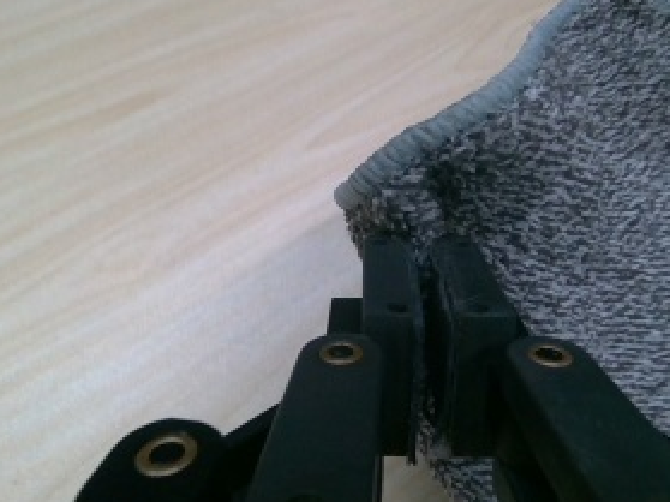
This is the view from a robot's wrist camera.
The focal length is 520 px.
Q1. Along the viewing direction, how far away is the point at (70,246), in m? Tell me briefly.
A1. Around 0.183 m.

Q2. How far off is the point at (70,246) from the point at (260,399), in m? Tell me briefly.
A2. It's about 0.086 m.

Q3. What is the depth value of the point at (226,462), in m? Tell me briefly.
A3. Roughly 0.063 m.

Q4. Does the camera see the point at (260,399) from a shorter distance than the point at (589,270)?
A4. no

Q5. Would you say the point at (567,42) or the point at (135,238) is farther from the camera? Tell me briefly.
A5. The point at (135,238) is more distant.

